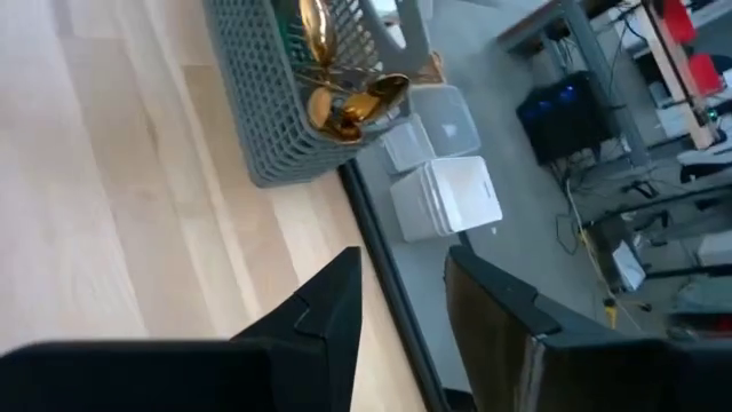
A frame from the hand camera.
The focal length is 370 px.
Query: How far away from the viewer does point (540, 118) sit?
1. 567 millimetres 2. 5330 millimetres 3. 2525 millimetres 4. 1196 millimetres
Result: 3.
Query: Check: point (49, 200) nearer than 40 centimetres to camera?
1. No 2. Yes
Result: 2.
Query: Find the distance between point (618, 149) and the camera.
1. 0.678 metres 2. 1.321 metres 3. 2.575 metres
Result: 3.
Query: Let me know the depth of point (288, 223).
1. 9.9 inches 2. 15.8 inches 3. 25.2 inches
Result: 2.
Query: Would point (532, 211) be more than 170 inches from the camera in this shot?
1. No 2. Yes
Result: 1.
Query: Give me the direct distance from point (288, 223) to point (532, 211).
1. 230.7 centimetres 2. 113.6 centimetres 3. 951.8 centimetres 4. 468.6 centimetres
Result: 1.
